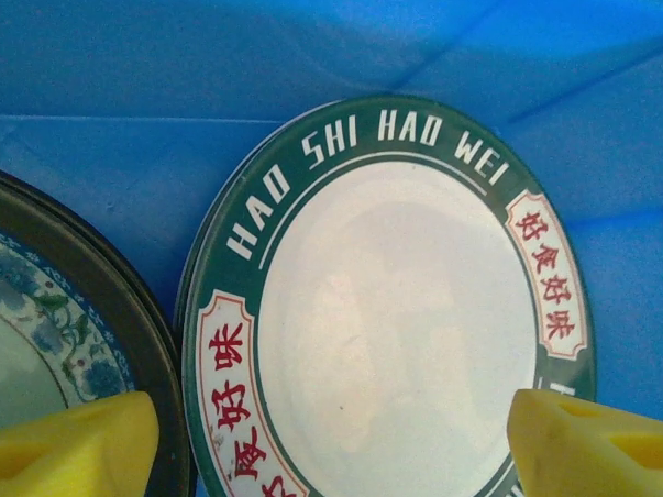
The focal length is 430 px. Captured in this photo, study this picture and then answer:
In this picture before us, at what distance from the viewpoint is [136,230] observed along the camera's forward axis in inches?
5.72

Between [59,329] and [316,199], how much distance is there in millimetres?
86

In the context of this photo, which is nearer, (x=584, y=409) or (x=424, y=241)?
(x=584, y=409)

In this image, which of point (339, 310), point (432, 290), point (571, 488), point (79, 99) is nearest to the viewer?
point (571, 488)

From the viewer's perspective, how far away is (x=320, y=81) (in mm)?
145

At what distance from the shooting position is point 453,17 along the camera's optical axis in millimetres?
121

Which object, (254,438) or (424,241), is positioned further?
(424,241)

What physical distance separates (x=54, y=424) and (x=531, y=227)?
193 millimetres

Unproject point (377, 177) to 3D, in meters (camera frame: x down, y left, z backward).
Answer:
(-0.028, -0.018, -0.169)

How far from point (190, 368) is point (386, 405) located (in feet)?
0.27

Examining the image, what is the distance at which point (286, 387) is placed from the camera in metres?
0.14

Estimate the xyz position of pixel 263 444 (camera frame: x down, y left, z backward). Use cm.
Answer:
(6.1, 2.1, -13.3)

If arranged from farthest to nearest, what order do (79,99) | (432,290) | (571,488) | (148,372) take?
1. (432,290)
2. (79,99)
3. (148,372)
4. (571,488)

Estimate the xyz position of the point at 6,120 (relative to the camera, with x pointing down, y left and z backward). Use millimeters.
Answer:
(-39, 100, -130)

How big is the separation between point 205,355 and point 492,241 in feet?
0.45

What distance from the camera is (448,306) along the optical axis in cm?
18.3

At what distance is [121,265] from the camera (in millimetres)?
109

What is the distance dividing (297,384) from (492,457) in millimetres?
93

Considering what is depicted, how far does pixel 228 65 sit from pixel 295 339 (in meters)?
0.09

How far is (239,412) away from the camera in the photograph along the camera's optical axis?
127mm

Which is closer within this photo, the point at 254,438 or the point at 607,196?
the point at 254,438

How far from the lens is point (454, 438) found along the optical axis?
173mm

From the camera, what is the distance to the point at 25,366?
0.10 meters
